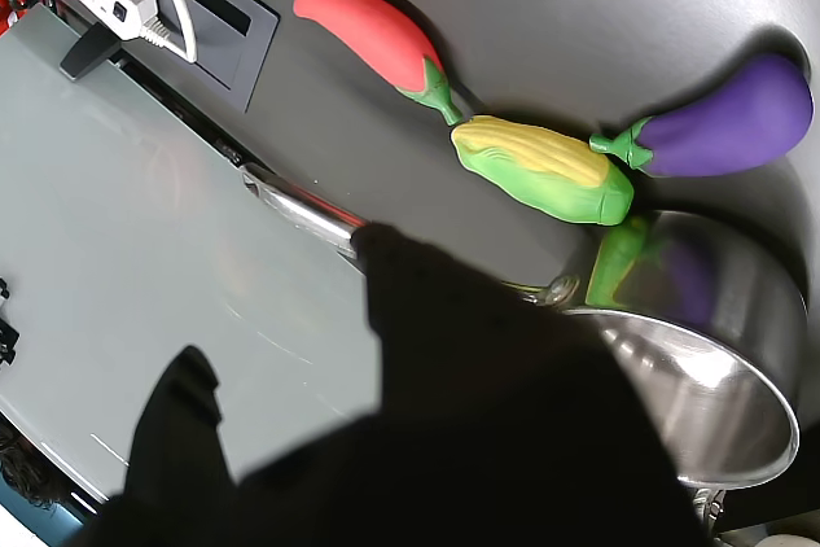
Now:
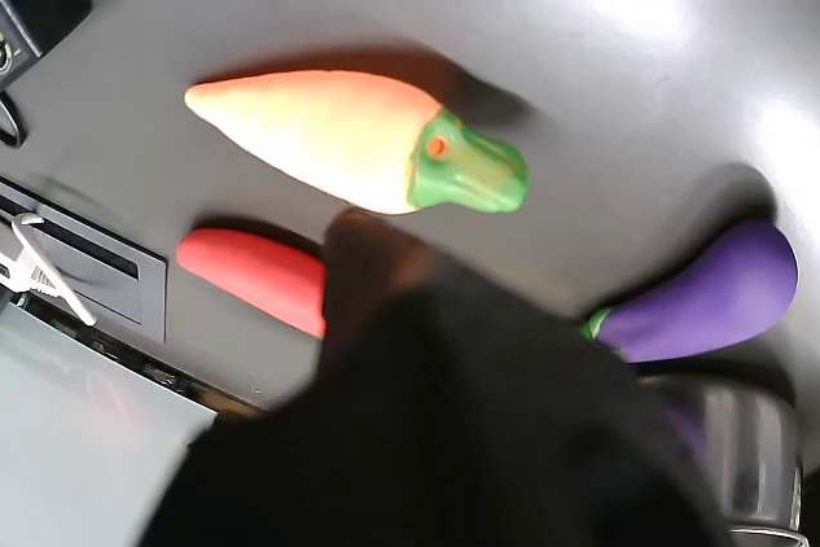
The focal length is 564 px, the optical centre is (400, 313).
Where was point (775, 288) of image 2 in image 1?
[790, 110]
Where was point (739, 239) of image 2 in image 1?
[761, 60]
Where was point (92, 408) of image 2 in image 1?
[154, 164]
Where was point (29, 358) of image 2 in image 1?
[109, 109]
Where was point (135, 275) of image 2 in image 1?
[244, 31]
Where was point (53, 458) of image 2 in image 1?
[100, 199]
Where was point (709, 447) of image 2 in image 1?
[719, 279]
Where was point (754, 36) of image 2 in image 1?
out of view
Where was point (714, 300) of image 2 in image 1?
[737, 105]
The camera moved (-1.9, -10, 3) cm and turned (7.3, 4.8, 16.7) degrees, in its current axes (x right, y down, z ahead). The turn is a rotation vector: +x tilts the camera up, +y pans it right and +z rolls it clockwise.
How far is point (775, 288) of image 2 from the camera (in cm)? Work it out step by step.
Same point in image 1: (790, 110)
Lens distortion: too large to triangulate
Depth ≈ 17.3 cm
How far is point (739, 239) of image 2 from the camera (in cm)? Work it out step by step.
Same point in image 1: (761, 60)
Lens distortion: too large to triangulate
Depth ≈ 17.9 cm
